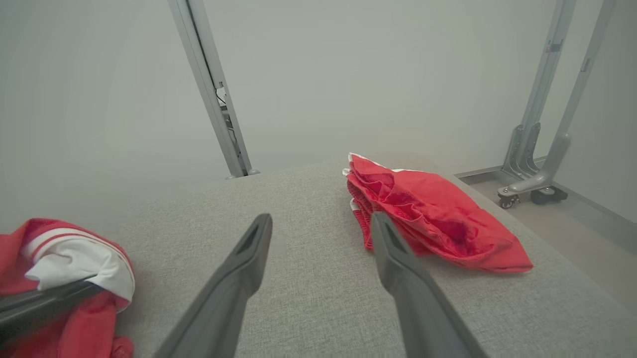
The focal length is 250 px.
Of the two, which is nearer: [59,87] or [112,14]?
[112,14]

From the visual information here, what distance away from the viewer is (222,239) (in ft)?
0.978

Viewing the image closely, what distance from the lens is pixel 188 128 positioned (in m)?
0.674

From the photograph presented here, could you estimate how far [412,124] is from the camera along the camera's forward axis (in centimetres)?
78.5

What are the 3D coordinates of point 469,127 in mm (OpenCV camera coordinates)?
(513, -242, 821)

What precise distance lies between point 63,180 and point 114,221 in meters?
0.518

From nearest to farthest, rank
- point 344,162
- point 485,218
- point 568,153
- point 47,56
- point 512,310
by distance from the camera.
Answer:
point 512,310, point 485,218, point 344,162, point 47,56, point 568,153

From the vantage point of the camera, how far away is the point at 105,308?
18.0 cm

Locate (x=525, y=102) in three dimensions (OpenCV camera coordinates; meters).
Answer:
(0.700, -0.326, 0.801)

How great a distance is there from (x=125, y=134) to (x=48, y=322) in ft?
2.120

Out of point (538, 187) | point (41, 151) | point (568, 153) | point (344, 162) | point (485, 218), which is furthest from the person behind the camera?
point (538, 187)

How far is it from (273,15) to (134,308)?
64.8 cm

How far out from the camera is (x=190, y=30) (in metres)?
0.563

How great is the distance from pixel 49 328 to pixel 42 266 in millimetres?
44

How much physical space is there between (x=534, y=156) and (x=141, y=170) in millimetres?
1341

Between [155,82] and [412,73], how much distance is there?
68.7cm

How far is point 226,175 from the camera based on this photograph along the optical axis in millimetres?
764

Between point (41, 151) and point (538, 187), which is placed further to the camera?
point (538, 187)

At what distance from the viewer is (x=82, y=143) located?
2.101 ft

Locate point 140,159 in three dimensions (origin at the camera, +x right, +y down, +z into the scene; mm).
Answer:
(-503, -113, 690)

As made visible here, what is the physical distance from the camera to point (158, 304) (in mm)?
232

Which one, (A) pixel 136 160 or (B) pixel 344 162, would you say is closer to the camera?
(B) pixel 344 162

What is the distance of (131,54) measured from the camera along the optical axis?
1.844ft
